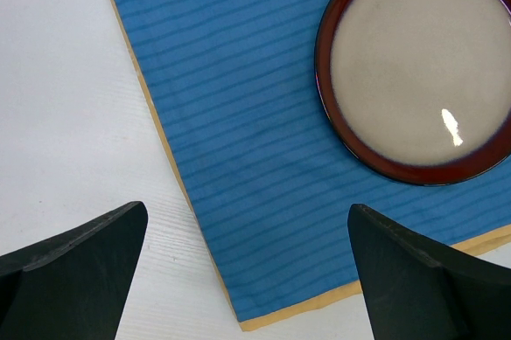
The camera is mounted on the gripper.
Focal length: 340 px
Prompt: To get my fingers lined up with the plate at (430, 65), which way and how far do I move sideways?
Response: right by 15.2 cm

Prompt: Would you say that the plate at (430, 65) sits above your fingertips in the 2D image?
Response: yes

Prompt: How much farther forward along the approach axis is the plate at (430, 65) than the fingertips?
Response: 17.7 cm

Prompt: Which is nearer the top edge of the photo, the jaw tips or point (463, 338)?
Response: the jaw tips

